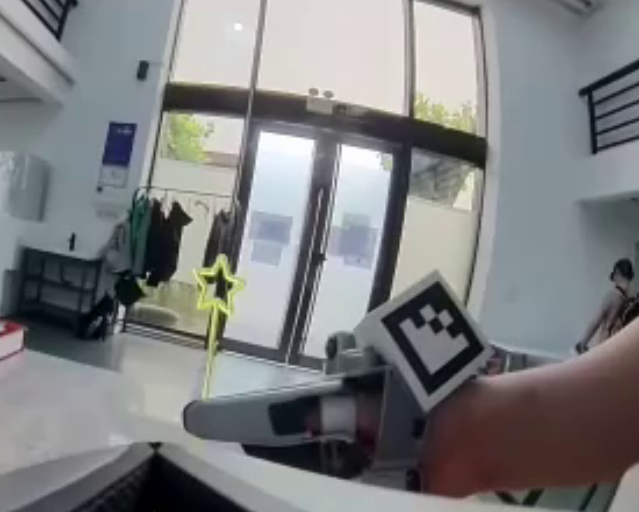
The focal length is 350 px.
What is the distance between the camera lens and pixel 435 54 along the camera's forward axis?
418.7 centimetres

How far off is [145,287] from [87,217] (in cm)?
96.2

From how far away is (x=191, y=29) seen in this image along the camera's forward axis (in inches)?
137.92

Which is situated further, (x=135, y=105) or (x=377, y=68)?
(x=377, y=68)

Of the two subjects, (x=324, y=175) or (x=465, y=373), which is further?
(x=324, y=175)

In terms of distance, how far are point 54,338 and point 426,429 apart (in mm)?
3217

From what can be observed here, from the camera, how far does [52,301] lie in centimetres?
280.7

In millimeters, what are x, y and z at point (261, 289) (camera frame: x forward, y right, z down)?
(3675, -581, 350)

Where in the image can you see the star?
[217,289]

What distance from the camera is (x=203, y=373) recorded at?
9.190 feet

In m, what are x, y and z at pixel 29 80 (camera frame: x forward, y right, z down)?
(2.293, -2.488, -1.756)

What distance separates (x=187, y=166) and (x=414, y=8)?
3421mm

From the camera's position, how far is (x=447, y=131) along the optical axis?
13.439ft

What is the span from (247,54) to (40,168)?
2594 millimetres

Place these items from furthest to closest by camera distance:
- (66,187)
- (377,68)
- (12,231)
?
(377,68) → (66,187) → (12,231)

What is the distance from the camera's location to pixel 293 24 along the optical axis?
12.432 ft

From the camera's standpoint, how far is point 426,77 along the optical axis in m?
4.14

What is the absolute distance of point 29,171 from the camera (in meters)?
2.53
